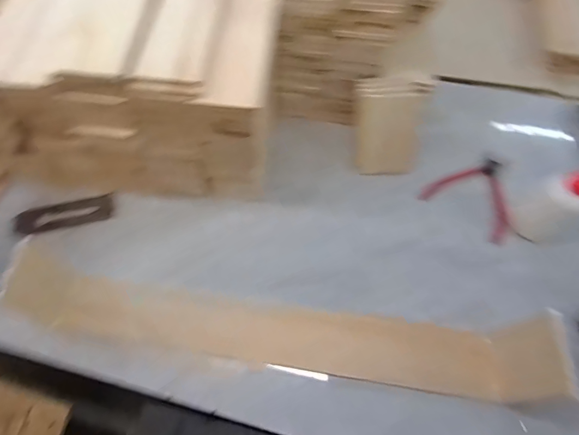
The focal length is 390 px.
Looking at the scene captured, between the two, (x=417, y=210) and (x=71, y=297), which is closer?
(x=71, y=297)

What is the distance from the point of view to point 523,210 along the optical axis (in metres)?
0.608

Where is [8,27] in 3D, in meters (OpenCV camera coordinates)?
(-0.352, -0.237, 0.425)

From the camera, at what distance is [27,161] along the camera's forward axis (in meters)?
0.509

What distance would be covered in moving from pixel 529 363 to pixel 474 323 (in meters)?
0.075

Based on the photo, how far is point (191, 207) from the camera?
0.612 metres

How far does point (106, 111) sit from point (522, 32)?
776 millimetres

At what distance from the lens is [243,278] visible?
2.034 feet

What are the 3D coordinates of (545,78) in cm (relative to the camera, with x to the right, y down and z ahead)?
(47.9, -26.7, 77.0)

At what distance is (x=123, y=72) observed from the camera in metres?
0.374

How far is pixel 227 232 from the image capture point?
0.623 meters

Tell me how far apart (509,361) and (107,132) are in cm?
54.1

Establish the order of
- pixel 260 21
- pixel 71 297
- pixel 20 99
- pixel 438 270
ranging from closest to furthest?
pixel 20 99 < pixel 260 21 < pixel 71 297 < pixel 438 270

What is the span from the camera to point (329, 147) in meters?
0.606

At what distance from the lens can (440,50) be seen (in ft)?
2.928

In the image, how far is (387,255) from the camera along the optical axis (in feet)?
1.954

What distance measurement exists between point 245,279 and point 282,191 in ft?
0.495

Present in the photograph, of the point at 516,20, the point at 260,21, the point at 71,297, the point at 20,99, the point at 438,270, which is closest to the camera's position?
the point at 20,99

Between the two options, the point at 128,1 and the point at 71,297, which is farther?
the point at 71,297

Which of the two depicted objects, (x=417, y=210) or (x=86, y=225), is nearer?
(x=86, y=225)

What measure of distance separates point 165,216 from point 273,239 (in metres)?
0.177

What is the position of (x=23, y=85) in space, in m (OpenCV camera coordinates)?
(-0.281, -0.138, 0.366)

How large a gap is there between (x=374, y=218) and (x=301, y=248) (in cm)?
12.0
